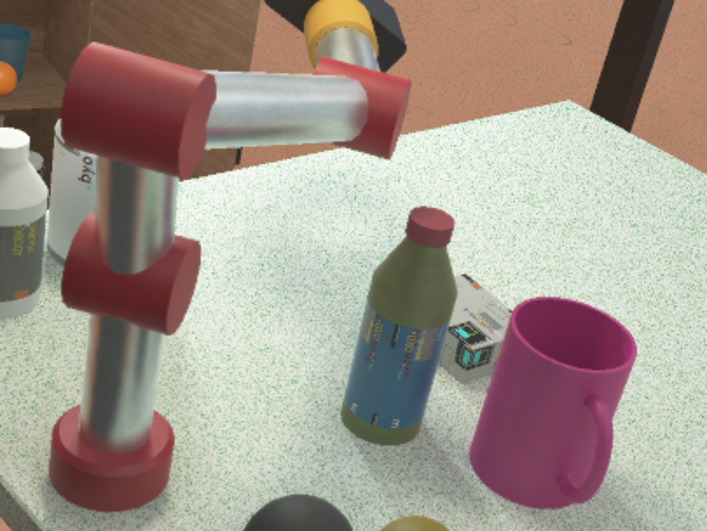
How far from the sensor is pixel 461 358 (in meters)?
0.860

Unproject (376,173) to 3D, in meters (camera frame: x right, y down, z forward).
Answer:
(0.023, -0.091, 1.147)

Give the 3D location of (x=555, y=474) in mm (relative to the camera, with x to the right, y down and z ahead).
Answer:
(132, 136, 746)

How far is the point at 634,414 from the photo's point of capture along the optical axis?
874 millimetres

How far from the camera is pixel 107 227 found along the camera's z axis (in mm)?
601

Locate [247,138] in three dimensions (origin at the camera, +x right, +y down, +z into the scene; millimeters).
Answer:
(-57, -68, 625)

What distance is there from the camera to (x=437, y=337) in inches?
29.60

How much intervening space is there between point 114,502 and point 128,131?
0.241 m

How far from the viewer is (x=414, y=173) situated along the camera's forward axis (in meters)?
1.165

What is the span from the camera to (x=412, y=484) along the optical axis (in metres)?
0.759

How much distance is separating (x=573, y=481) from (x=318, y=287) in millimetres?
286

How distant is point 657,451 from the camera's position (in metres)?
0.840

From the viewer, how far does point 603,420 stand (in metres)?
0.697

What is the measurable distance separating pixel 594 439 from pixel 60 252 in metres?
0.423

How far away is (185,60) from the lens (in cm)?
205.2
